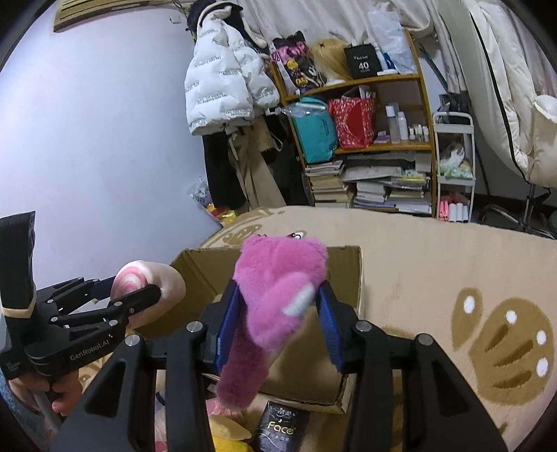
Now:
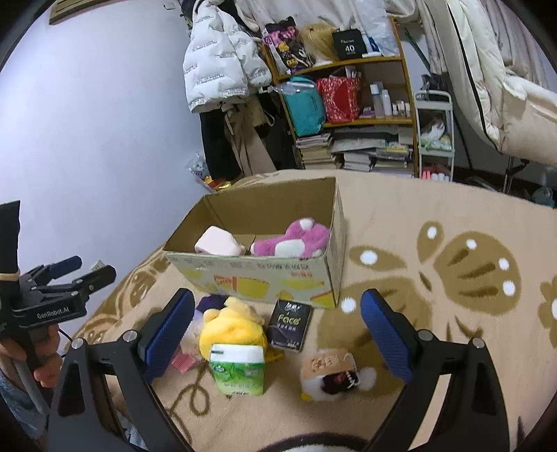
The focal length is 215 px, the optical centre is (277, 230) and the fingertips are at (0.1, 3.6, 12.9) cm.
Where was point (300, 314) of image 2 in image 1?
[296, 423]
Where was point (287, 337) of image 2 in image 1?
[278, 447]
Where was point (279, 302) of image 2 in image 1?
[270, 405]
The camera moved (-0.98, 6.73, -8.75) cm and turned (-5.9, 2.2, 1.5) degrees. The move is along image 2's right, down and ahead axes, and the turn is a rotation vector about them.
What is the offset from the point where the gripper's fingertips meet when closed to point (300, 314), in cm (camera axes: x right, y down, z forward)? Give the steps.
In image 1: (296, 423)
Lens distortion: too large to triangulate
Depth by eye ≈ 25.1 cm
Right of the camera ≈ 2.9 cm
Down from the camera ≈ 10.4 cm
From the fingertips = (right, down, depth) − fingertips = (2.9, 10.4, 25.1) − (0.1, 3.6, 12.9) = (2.8, 6.8, 12.2) cm
If I closed now, would that point be between the fingertips? no
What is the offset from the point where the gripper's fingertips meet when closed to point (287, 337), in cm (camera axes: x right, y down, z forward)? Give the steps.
In image 1: (278, 447)
Lens distortion: too large to triangulate
Depth by eye ≈ 23.1 cm
Right of the camera ≈ 1.1 cm
Down from the camera ≈ 12.6 cm
From the fingertips = (right, down, depth) − fingertips = (1.1, 12.6, 23.1) − (0.1, 3.6, 12.9) = (1.0, 9.0, 10.2) cm
If I closed now, would that point be between the fingertips? no
